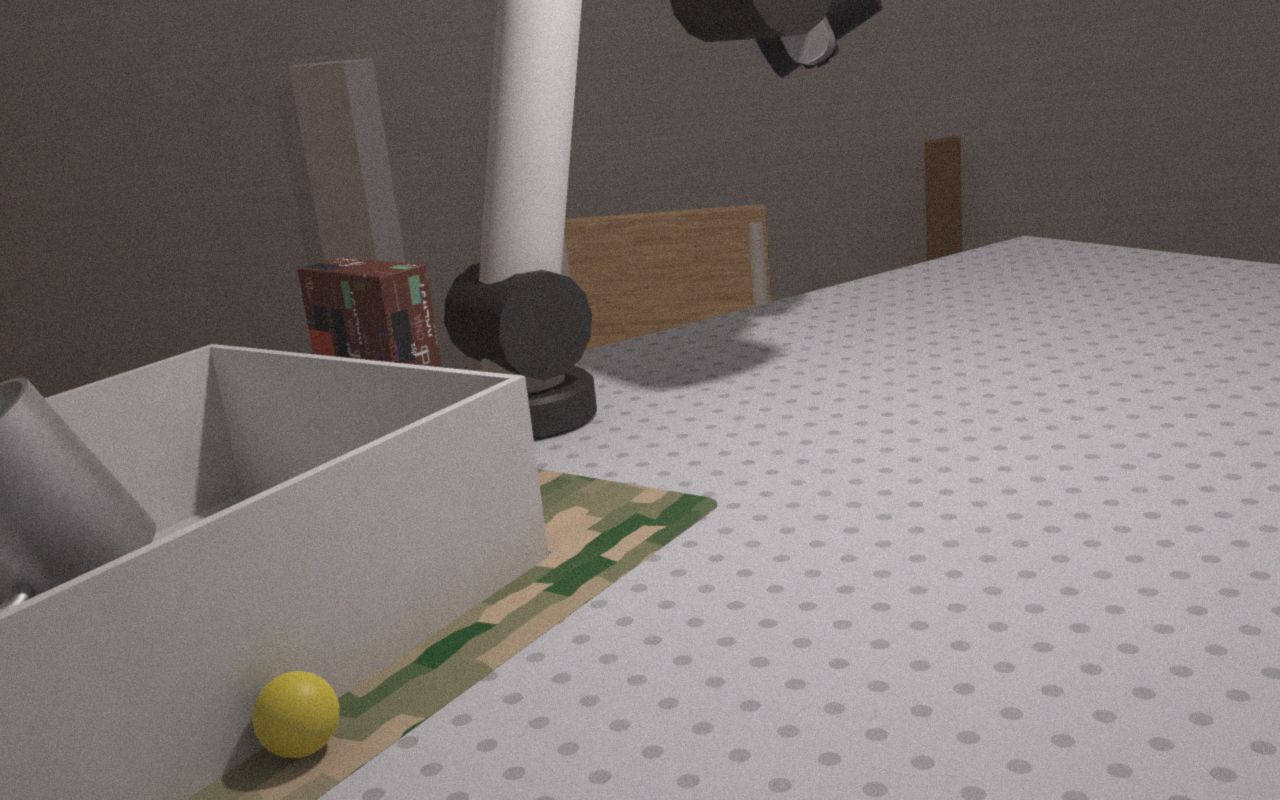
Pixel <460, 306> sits 978mm from the camera.
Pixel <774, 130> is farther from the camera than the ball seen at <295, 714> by 3076mm.
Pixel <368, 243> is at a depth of 3225mm.
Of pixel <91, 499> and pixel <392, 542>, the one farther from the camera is pixel <392, 542>.
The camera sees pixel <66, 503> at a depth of 525mm.
